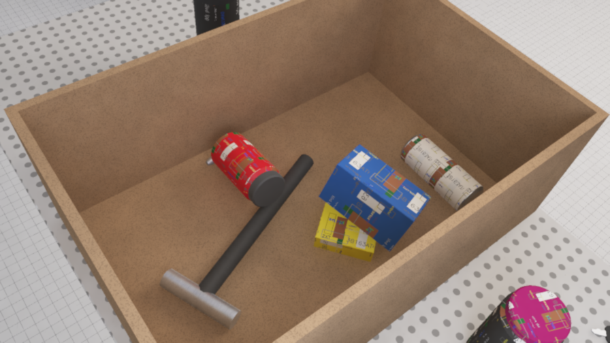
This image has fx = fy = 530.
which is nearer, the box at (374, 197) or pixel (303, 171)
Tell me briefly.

I'd say the box at (374, 197).

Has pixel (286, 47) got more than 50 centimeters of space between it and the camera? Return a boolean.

true

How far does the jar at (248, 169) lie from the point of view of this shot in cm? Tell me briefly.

Roughly 74.2 centimeters from the viewpoint.

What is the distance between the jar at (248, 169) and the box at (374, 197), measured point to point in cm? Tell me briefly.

Approximately 18.1 centimeters.

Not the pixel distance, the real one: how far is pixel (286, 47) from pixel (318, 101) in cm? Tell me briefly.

16.1 centimeters

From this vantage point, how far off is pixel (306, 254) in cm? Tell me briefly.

The camera is 75.1 centimeters from pixel (306, 254).

